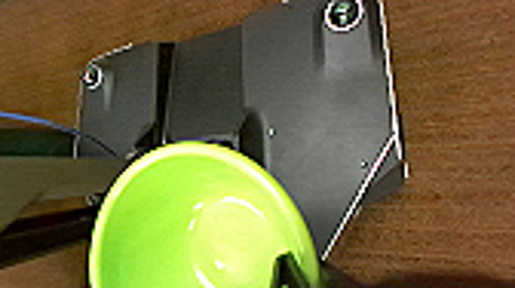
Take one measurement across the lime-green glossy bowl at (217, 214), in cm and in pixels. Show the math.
True size ≈ 10.2 cm
Edge pixels: (99, 214), (298, 214)
Size in the image = 298 - 99 = 199 px
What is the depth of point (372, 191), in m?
0.44
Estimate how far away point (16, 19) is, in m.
1.11
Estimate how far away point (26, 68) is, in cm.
108.3
